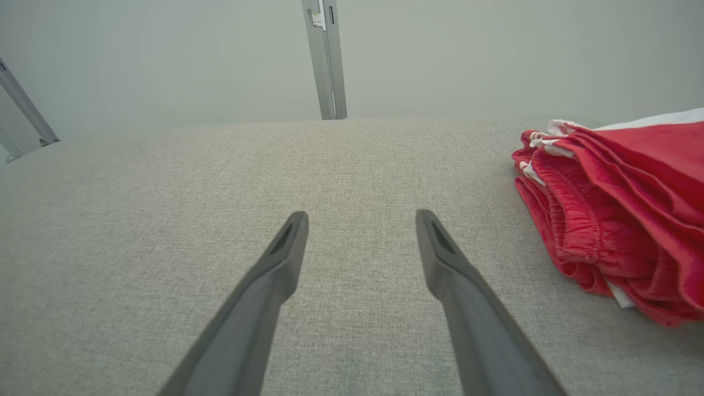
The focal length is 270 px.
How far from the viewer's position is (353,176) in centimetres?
26.6

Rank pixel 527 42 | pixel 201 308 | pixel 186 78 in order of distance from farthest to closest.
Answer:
pixel 186 78
pixel 527 42
pixel 201 308

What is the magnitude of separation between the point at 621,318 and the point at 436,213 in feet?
0.420

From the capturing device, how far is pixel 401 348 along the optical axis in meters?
0.152

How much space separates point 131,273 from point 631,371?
323 mm

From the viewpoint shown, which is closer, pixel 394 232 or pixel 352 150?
pixel 394 232

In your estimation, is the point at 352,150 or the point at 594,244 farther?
the point at 352,150

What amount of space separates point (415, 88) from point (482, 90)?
0.488ft

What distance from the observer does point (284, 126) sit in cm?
39.4

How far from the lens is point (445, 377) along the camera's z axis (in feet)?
0.462

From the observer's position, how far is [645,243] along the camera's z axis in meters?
0.140

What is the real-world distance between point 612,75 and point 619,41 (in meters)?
0.068

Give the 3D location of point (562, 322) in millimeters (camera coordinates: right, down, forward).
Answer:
(123, 73, 155)

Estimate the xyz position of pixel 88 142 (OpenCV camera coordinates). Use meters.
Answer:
(-0.449, -0.094, 0.447)

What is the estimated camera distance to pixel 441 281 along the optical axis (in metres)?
0.084

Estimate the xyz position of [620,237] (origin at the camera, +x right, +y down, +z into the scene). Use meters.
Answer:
(0.148, 0.022, 0.144)

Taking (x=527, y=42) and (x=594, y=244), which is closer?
(x=594, y=244)

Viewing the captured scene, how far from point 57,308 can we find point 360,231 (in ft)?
0.754

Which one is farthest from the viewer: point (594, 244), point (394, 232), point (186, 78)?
point (186, 78)

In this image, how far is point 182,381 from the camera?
5.2 cm

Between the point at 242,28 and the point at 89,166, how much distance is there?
420mm

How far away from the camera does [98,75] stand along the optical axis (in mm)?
687

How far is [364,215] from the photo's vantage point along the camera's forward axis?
22.6 centimetres
